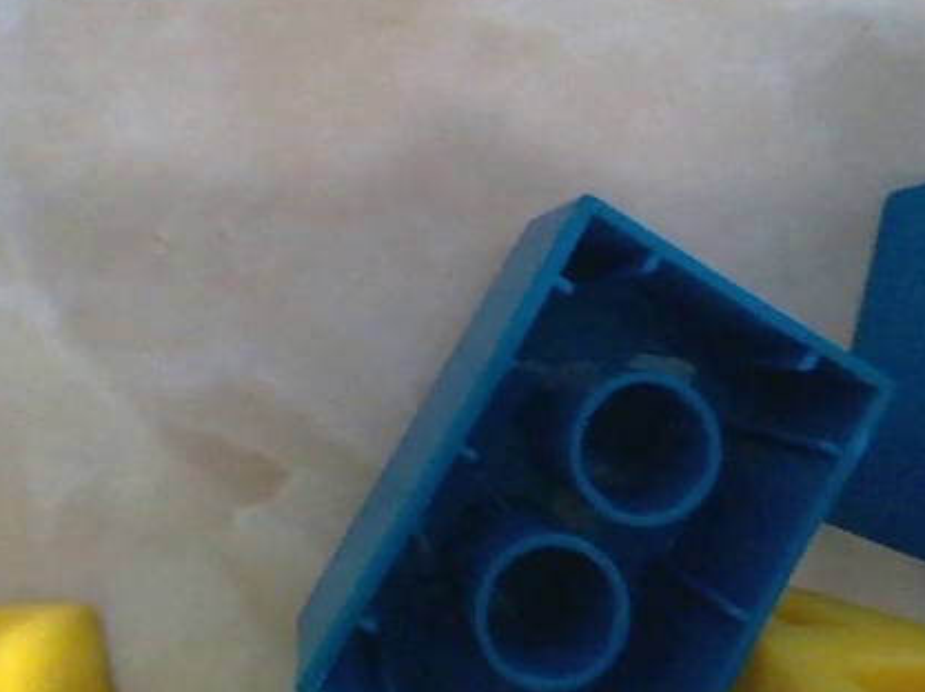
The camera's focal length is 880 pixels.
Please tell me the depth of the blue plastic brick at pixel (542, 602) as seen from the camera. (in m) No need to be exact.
0.09 m.
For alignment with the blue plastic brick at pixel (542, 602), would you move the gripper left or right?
Right.
